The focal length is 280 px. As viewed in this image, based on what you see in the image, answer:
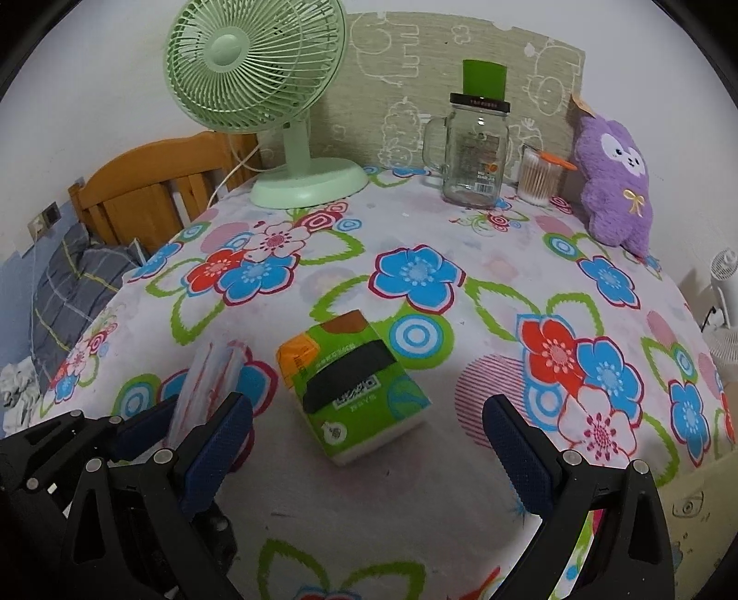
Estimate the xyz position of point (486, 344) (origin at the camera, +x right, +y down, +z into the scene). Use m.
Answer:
(0.078, 0.018, 0.173)

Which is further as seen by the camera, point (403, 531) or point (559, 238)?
point (559, 238)

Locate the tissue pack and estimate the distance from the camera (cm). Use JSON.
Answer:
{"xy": [355, 388], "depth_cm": 12.9}

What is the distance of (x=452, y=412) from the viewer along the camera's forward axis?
143 millimetres

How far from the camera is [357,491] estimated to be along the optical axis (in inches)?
4.59

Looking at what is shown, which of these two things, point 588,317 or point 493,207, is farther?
point 493,207

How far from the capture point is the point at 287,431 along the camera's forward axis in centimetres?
13.9

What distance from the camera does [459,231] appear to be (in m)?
0.274

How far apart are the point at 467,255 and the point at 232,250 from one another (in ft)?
0.758

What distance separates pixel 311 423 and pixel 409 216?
246 millimetres

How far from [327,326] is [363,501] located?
9.5cm

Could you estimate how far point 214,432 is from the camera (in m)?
0.079

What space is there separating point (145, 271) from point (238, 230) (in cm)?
12.7

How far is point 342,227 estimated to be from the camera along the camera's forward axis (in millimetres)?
284

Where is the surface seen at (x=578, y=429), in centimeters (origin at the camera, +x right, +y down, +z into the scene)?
(12.6, 6.7, 12.5)

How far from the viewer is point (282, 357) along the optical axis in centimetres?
14.8

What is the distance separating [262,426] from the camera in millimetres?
140

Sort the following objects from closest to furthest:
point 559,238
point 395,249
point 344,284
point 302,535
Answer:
1. point 302,535
2. point 344,284
3. point 395,249
4. point 559,238
